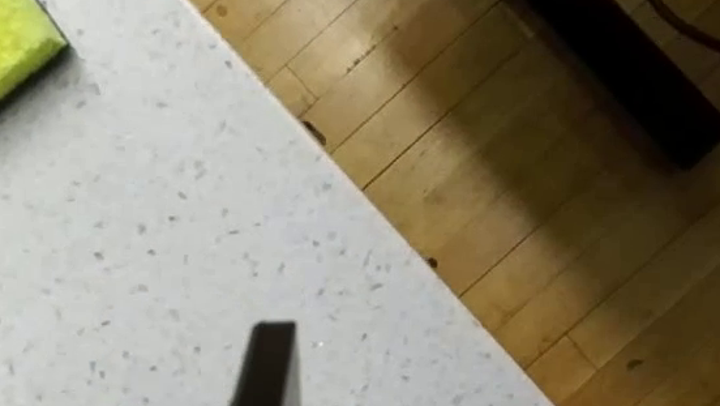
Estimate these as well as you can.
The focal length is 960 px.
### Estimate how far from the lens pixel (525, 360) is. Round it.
Close to 112 centimetres.

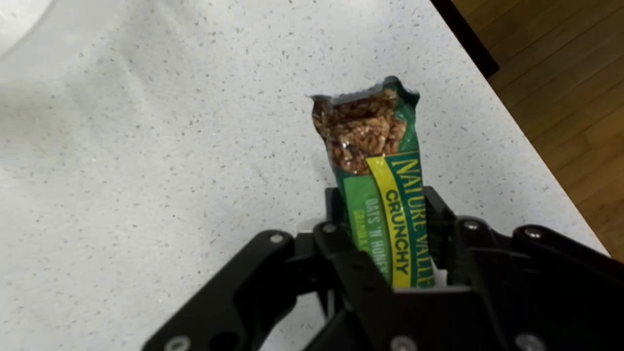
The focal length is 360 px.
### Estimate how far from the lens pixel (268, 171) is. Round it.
Close to 26 centimetres.

